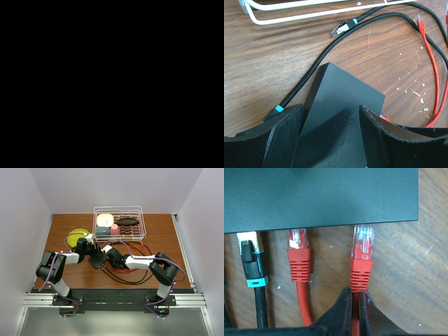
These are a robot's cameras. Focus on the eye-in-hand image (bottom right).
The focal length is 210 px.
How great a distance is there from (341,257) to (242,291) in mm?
72

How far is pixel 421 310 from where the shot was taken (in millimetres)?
152

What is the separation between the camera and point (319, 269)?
0.484 ft

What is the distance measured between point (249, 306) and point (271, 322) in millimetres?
19

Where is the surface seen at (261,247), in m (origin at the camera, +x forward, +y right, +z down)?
(0.135, -0.045, -0.003)

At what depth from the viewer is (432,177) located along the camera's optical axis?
0.139 metres

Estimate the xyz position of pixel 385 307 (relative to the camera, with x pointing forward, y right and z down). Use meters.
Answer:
(0.152, 0.037, 0.042)

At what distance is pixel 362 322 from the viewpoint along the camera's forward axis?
85mm

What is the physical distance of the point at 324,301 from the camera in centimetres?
15.1

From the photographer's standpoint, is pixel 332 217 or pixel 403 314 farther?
pixel 403 314

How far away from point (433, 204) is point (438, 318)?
8.6 cm

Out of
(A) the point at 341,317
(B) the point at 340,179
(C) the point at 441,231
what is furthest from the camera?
(C) the point at 441,231

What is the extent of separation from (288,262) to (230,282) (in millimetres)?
42

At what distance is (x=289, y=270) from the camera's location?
148 millimetres

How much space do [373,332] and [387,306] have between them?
86 millimetres

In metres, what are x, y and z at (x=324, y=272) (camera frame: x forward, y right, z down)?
(0.148, -0.008, 0.015)

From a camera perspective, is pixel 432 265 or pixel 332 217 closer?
pixel 332 217

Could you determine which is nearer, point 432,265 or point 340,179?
point 340,179

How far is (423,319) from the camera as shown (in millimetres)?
153

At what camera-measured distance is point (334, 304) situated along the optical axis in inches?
4.31

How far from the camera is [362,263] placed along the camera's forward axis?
0.129m

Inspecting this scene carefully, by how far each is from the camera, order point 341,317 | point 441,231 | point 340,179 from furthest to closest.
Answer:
1. point 441,231
2. point 340,179
3. point 341,317
